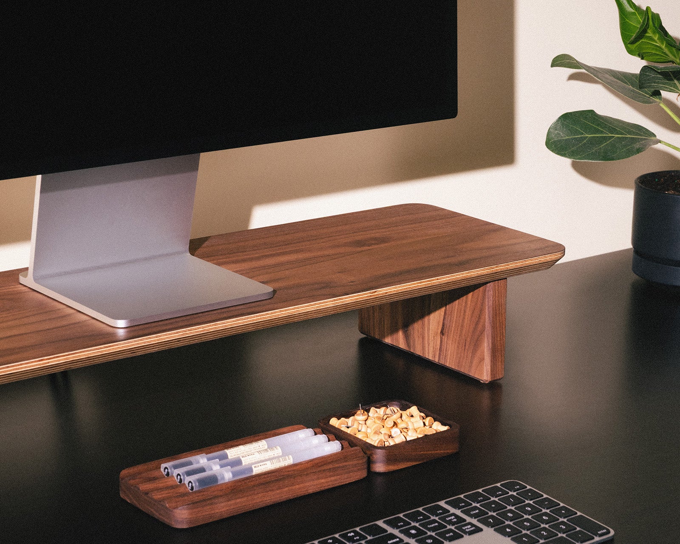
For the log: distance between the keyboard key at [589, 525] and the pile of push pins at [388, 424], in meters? 0.22 m.
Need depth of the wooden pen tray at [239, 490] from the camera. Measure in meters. 1.15 m.
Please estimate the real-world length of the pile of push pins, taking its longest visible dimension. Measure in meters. 0.11 m.
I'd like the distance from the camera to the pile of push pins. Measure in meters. 1.26 m.
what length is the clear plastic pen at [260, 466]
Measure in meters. 0.13 m.
